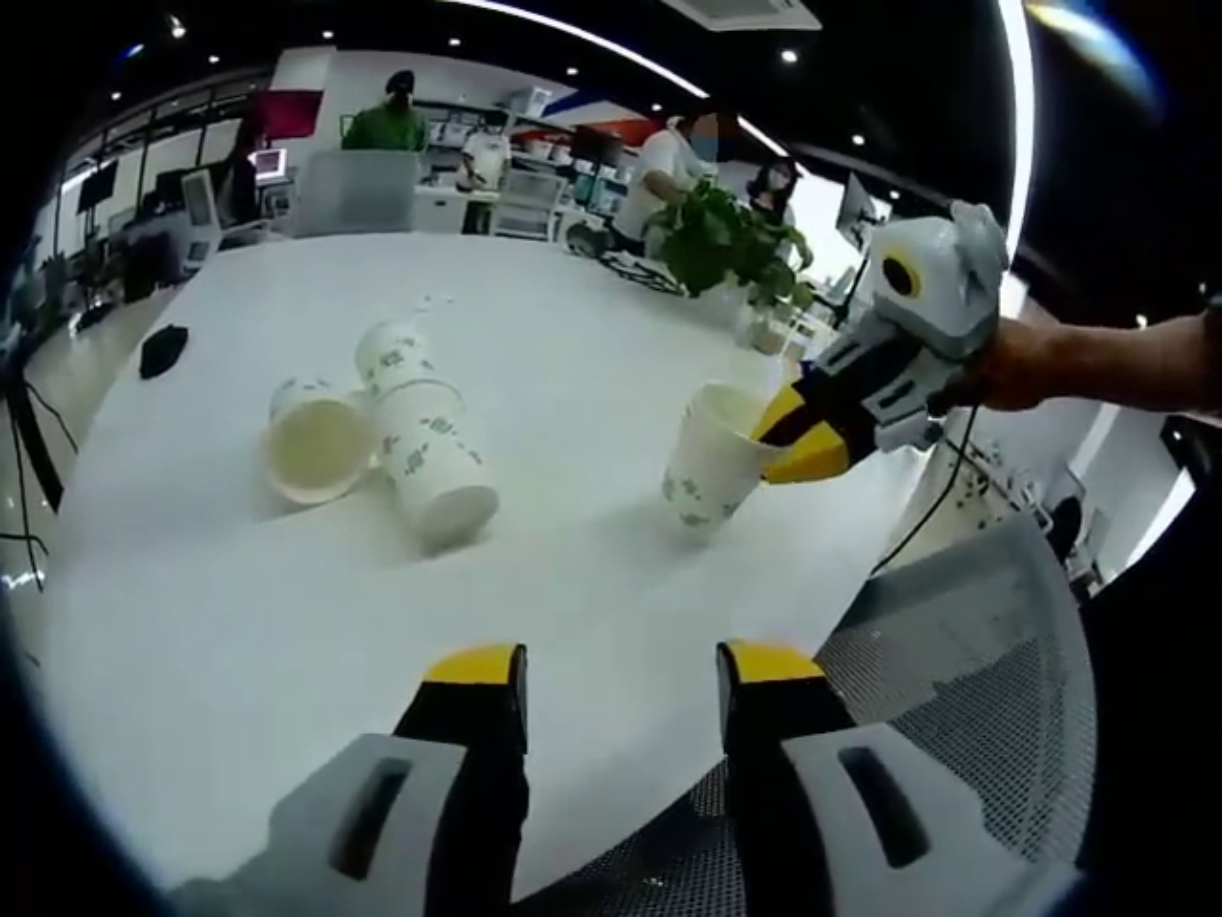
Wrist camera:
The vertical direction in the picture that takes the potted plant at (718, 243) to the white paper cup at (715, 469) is down.
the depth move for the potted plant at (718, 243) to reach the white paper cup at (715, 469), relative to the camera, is closer
